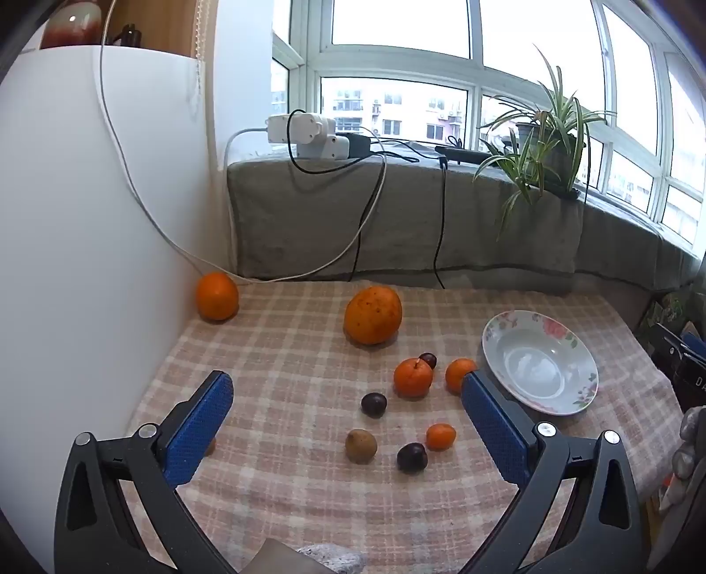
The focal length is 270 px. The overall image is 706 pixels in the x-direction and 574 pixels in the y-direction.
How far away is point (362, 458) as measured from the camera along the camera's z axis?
0.657 ft

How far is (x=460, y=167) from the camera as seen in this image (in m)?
0.39

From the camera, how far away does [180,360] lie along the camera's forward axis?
291 millimetres

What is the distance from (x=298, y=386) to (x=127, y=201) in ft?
0.92

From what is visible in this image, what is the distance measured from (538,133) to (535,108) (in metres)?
0.91

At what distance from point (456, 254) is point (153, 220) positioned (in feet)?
1.50

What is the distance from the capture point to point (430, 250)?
43.2 centimetres

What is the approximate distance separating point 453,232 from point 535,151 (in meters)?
0.19

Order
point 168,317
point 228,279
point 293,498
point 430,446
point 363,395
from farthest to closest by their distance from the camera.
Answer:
point 228,279
point 168,317
point 363,395
point 430,446
point 293,498

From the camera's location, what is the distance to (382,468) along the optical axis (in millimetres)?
200

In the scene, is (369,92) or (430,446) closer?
(430,446)

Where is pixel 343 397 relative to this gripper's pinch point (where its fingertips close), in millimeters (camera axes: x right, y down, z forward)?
(-5, 73, 137)

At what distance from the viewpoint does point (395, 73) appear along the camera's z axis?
2.663 feet

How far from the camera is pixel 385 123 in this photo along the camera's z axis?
999mm

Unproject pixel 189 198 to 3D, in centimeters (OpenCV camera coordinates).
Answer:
(-23.1, -14.0, 33.1)

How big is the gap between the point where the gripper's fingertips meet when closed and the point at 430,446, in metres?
0.15

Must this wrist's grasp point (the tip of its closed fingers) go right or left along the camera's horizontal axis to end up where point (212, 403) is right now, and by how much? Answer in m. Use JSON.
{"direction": "left", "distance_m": 0.049}

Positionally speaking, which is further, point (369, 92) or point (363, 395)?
point (369, 92)

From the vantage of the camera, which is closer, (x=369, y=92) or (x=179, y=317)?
(x=179, y=317)

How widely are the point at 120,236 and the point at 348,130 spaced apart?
41.91 inches

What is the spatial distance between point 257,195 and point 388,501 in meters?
0.44

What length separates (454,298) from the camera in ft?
1.38

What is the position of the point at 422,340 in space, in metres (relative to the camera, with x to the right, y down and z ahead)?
(0.096, 0.061, 0.339)

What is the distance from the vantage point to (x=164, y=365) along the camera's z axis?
0.28 m

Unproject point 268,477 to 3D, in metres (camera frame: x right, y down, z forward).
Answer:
(-0.067, 0.157, 0.187)

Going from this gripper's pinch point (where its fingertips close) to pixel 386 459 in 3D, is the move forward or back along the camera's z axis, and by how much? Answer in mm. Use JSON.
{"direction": "forward", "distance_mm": 76}

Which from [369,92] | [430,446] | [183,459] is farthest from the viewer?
[369,92]
